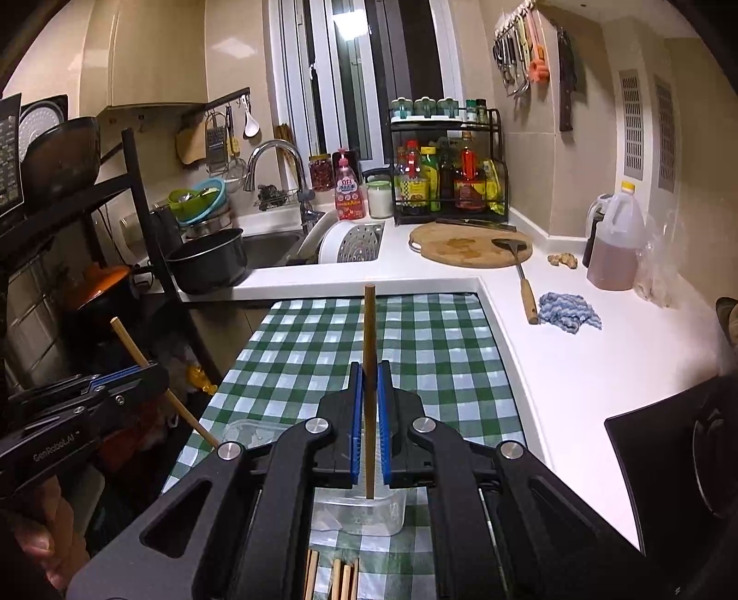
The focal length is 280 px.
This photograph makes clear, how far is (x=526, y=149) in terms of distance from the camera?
654mm

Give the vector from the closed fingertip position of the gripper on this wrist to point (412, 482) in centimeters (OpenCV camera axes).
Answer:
(1.1, 1.4, -6.3)

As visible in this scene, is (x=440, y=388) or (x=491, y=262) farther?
(x=491, y=262)

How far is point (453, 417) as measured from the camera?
356 mm

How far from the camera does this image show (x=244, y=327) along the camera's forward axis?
0.744m

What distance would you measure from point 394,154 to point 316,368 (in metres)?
0.804

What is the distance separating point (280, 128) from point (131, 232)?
746mm

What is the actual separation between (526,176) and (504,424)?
0.711m

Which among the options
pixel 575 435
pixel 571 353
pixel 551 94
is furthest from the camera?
pixel 551 94

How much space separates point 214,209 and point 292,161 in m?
0.382

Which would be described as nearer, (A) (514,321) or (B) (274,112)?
(A) (514,321)

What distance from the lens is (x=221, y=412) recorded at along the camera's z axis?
393mm

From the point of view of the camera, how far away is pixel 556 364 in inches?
13.26

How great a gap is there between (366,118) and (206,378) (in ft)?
3.824

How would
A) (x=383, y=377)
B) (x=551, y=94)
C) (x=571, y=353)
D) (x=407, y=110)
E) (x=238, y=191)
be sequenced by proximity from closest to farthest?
(x=383, y=377), (x=571, y=353), (x=551, y=94), (x=407, y=110), (x=238, y=191)

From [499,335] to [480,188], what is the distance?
2.062ft

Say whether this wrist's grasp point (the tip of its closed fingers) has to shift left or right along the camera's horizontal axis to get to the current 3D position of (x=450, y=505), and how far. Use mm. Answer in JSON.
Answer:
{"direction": "right", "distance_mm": 17}

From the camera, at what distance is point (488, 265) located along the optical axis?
23.94 inches

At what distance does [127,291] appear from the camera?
547 mm

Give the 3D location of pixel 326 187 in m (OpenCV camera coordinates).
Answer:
(-0.171, -0.465, 1.081)

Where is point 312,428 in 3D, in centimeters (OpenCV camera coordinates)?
(-1.7, 3.7, 7.7)

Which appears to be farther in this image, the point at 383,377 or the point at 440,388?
the point at 440,388

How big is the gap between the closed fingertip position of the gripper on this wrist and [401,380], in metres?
0.315

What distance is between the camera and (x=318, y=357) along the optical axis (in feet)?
1.634

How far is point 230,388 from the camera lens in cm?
44.0

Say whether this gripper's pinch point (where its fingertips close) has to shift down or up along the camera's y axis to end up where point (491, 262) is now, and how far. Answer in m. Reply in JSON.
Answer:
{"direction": "up", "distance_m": 0.128}

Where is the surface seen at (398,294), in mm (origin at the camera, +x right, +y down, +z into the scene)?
(66, -17, 630)
